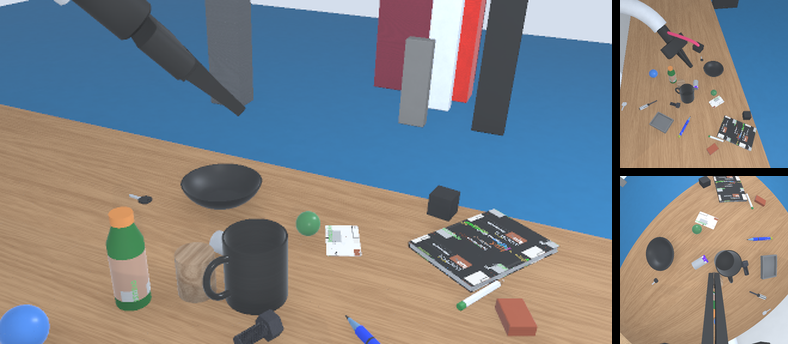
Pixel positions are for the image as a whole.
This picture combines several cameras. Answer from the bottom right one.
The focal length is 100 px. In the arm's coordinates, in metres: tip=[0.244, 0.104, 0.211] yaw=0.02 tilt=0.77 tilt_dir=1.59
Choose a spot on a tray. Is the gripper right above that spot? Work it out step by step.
Tray: pixel (768, 266)
Spot straight below the gripper: (711, 259)
Error right in the image ≈ 0.273 m
Error up in the image ≈ -0.029 m
Image right, in the arm's axes = (cos(yaw), sin(yaw)) = (cos(0.02), sin(0.02)) = (1.000, 0.020)
Image up, in the arm's axes = (-sin(yaw), cos(yaw)) = (-0.020, 1.000)
Move = error right × image right + error up × image up = 0.273 × (1.000, 0.020) + (-0.029) × (-0.020, 1.000) = (0.274, -0.024) m
Goal = tip + move = (0.244, 0.104) + (0.274, -0.024) = (0.518, 0.080) m
Length of the move = √(0.274² + (-0.024)²) = 0.275 m
Lined up (within 0.02 m)? 0.275 ≥ 0.02, so no
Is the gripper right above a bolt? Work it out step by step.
Bolt: pixel (745, 267)
Spot straight below the gripper: (711, 259)
Error right in the image ≈ 0.137 m
Error up in the image ≈ -0.029 m
Image right, in the arm's axes = (cos(yaw), sin(yaw)) = (cos(0.02), sin(0.02)) = (1.000, 0.020)
Image up, in the arm's axes = (-sin(yaw), cos(yaw)) = (-0.020, 1.000)
Move = error right × image right + error up × image up = 0.137 × (1.000, 0.020) + (-0.029) × (-0.020, 1.000) = (0.138, -0.026) m
Goal = tip + move = (0.244, 0.104) + (0.138, -0.026) = (0.382, 0.078) m
Length of the move = √(0.138² + (-0.026)²) = 0.140 m
Lined up (within 0.02 m)? 0.140 ≥ 0.02, so no
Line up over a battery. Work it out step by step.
Battery: pixel (699, 262)
Spot straight below the gripper: (711, 259)
Error right in the image ≈ -0.043 m
Error up in the image ≈ -0.007 m
Image right, in the arm's axes = (cos(yaw), sin(yaw)) = (cos(0.02), sin(0.02)) = (1.000, 0.020)
Image up, in the arm's axes = (-sin(yaw), cos(yaw)) = (-0.020, 1.000)
Move = error right × image right + error up × image up = -0.043 × (1.000, 0.020) + (-0.007) × (-0.020, 1.000) = (-0.043, -0.008) m
Goal = tip + move = (0.244, 0.104) + (-0.043, -0.008) = (0.201, 0.096) m
Length of the move = √((-0.043)² + (-0.008)²) = 0.044 m
Lined up to begin with (within 0.02 m)? 0.044 ≥ 0.02, so no
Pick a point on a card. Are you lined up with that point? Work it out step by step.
Card: pixel (706, 220)
Spot straight below the gripper: (711, 259)
Error right in the image ≈ -0.021 m
Error up in the image ≈ 0.165 m
Image right, in the arm's axes = (cos(yaw), sin(yaw)) = (cos(0.02), sin(0.02)) = (1.000, 0.020)
Image up, in the arm's axes = (-sin(yaw), cos(yaw)) = (-0.020, 1.000)
Move = error right × image right + error up × image up = -0.021 × (1.000, 0.020) + 0.165 × (-0.020, 1.000) = (-0.024, 0.165) m
Goal = tip + move = (0.244, 0.104) + (-0.024, 0.165) = (0.220, 0.269) m
Length of the move = √((-0.024)² + 0.165²) = 0.167 m
Lined up (within 0.02 m)? 0.167 ≥ 0.02, so no
